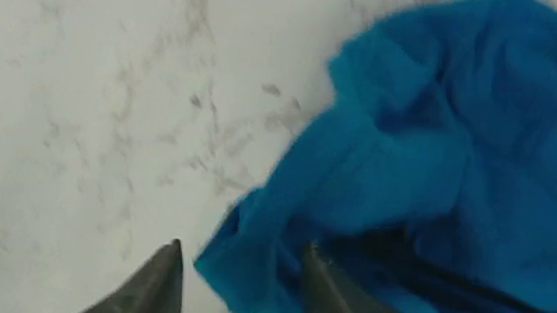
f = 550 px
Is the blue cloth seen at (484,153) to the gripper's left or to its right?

Right.

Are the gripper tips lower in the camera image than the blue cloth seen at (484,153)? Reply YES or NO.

YES.

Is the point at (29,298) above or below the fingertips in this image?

Below.

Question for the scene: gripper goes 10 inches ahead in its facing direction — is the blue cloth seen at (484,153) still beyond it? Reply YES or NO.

NO.

